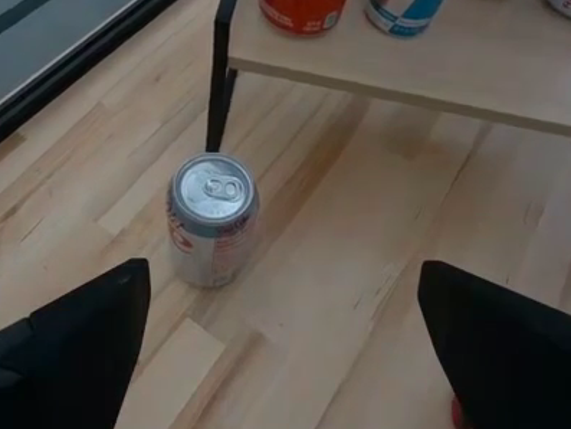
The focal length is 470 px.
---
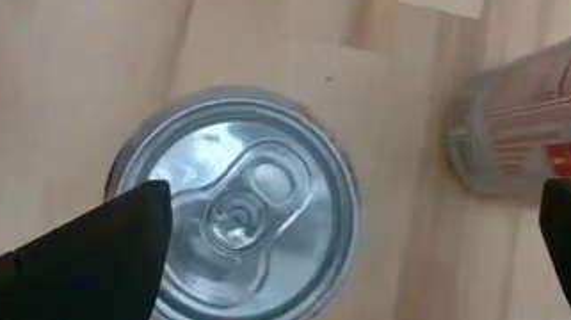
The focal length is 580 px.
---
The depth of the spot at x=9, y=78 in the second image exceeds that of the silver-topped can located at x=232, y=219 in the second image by 4.6 in.
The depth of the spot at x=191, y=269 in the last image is 5.0 in.
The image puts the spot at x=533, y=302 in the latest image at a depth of 10.5 in.
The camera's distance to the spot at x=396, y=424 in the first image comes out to 15.1 in.
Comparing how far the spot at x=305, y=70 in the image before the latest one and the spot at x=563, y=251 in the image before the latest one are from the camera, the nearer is the spot at x=305, y=70 in the image before the latest one.
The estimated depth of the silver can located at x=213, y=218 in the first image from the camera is 11.9 in.
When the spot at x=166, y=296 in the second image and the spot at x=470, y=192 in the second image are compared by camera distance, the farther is the spot at x=470, y=192 in the second image.
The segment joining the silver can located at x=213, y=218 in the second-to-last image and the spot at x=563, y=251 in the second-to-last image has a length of 14.7 in.
